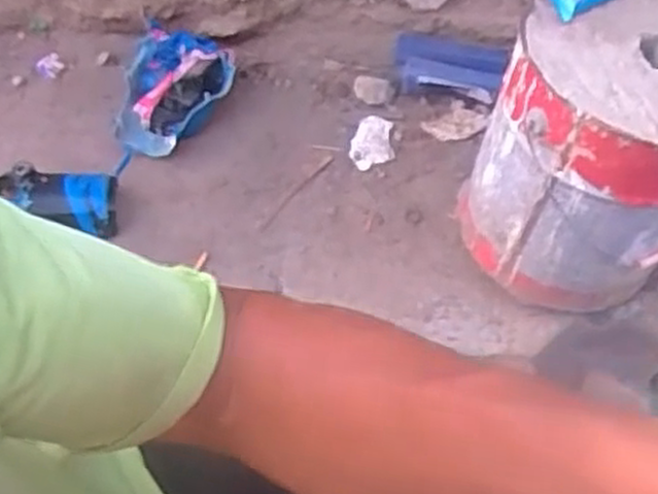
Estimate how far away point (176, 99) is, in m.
1.274
